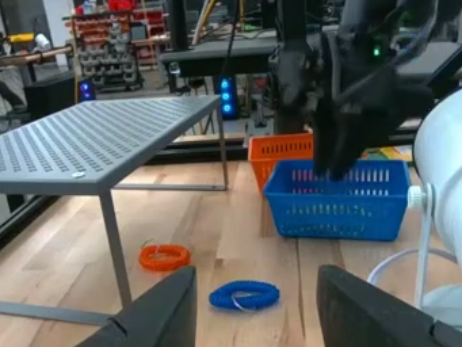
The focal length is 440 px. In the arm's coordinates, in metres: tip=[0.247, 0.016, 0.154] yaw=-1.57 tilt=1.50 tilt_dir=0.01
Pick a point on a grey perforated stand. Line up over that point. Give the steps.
Grey perforated stand: pixel (67, 155)
Spot straight below the gripper: below the picture
Gap right in the picture: about -0.154 m
Gap up in the picture: about 0.286 m
Picture right, in the arm's axes = (cos(yaw), sin(yaw)) = (cos(-1.57), sin(-1.57)) = (0.001, -1.000)
Picture up, in the arm's axes = (-sin(yaw), cos(yaw)) = (1.000, 0.001)
Move = gap right * picture right + gap up * picture up = -0.154 * (0.001, -1.000) + 0.286 * (1.000, 0.001) = (0.286, 0.154) m
New position = tip + move = (0.247, 0.016) + (0.286, 0.154) = (0.533, 0.170) m
Length of the move = sqrt(0.286^2 + 0.154^2) = 0.325 m
Lined up to begin with (within 0.02 m)? 0.325 >= 0.02, so no
